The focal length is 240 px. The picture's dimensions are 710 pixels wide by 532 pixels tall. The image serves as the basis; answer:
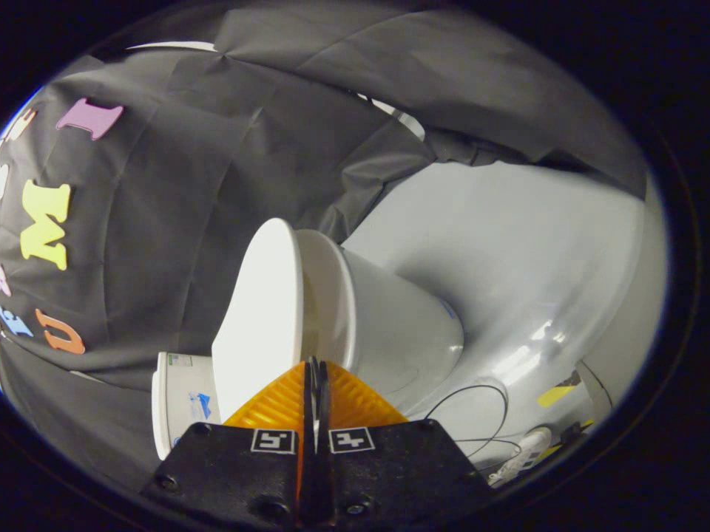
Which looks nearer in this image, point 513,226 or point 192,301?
point 513,226

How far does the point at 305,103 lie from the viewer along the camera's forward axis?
0.61 metres

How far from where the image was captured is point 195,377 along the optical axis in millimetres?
425

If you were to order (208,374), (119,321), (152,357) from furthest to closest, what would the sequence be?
(152,357) → (119,321) → (208,374)

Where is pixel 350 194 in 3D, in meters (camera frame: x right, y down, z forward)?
(-0.013, -0.336, 0.944)

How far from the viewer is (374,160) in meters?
0.84

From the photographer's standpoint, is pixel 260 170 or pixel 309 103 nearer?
pixel 309 103

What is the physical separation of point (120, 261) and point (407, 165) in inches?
47.29

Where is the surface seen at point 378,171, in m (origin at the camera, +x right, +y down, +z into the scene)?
(0.102, -0.417, 0.858)

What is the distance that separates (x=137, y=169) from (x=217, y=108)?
374 mm

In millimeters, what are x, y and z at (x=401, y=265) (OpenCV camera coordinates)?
(142, -2, 711)

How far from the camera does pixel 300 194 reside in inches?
35.60

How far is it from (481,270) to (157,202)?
1036 mm

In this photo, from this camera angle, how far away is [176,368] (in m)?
0.41

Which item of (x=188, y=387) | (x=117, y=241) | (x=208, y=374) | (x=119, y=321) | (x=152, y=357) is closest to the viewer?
(x=188, y=387)

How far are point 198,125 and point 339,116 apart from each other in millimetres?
504

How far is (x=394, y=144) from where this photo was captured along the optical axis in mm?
783

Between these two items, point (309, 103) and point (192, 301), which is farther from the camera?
point (192, 301)

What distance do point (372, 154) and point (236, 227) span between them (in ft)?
2.07

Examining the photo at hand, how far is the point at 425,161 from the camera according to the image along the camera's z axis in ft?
2.57

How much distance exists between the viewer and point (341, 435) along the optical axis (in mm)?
65

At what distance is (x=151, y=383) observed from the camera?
2.717 feet

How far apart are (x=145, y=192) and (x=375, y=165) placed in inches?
34.40
